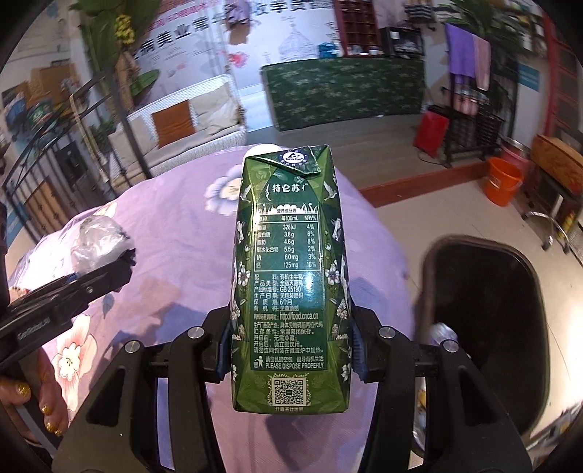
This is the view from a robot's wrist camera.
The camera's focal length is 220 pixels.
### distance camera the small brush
No small brush in view, so I can't say.

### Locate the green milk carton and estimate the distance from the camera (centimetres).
(290, 277), 8 cm

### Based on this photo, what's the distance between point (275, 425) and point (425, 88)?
309 cm

